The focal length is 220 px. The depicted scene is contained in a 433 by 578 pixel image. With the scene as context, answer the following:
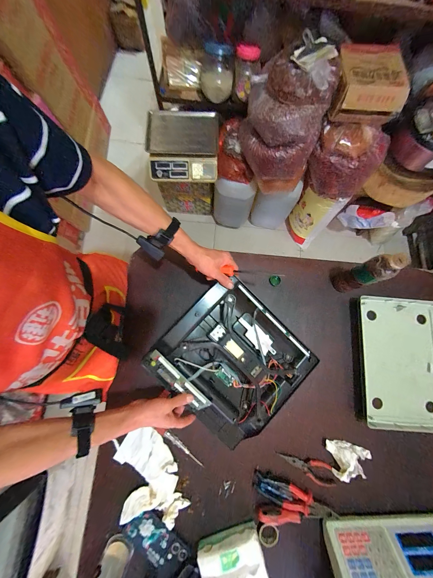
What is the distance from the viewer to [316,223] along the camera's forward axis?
123.0 cm

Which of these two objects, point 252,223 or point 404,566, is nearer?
point 404,566

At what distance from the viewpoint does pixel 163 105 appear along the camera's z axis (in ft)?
3.527

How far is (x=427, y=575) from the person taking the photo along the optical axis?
0.455m

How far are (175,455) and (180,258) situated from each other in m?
0.521

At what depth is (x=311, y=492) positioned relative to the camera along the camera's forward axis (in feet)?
1.751

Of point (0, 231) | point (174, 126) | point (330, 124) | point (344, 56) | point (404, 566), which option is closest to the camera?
point (0, 231)

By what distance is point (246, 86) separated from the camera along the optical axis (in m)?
0.915

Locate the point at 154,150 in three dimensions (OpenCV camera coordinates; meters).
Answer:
(-0.285, -0.634, 0.989)

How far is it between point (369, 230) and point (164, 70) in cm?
148.7

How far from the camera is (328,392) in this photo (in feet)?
1.963

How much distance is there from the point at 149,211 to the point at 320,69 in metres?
0.743

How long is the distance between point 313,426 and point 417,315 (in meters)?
0.451

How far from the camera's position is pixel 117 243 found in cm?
152.4

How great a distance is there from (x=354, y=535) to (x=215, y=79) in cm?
157.7

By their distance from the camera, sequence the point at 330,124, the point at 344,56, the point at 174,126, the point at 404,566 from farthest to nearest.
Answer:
the point at 174,126
the point at 330,124
the point at 344,56
the point at 404,566

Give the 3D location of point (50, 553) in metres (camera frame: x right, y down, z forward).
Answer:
(-0.834, 1.332, 1.087)

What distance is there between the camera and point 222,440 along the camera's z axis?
1.828 feet

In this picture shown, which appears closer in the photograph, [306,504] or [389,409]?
[306,504]

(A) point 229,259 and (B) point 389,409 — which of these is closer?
(A) point 229,259

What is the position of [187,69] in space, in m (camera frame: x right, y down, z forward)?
(-0.135, -1.015, 1.001)

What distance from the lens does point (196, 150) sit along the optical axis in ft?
3.318

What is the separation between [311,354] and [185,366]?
0.326 m
